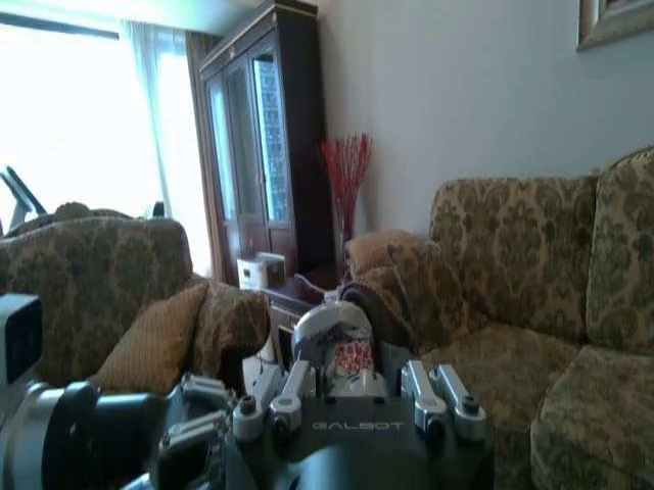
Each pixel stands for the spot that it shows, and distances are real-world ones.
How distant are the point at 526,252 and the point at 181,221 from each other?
3426 millimetres

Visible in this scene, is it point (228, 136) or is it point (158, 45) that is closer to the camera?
point (228, 136)

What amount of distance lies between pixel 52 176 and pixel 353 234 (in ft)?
9.478

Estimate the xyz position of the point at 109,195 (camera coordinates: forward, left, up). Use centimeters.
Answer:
(341.1, 229.2, 42.0)

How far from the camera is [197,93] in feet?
12.519

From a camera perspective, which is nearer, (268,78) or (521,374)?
(521,374)

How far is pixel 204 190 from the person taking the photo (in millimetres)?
3863

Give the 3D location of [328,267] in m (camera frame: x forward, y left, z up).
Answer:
(2.646, 0.018, -0.109)

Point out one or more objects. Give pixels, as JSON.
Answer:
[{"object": "crushed plastic bottle", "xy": [355, 357]}]

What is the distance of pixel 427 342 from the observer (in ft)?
4.528

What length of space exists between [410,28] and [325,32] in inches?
32.86

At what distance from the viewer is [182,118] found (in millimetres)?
3769

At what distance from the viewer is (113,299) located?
1631mm

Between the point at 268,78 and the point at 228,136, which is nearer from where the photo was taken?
the point at 268,78

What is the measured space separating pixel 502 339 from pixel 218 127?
3.063 metres

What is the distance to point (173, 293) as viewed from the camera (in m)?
1.812

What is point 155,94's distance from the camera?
11.741ft

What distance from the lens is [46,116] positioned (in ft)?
10.031
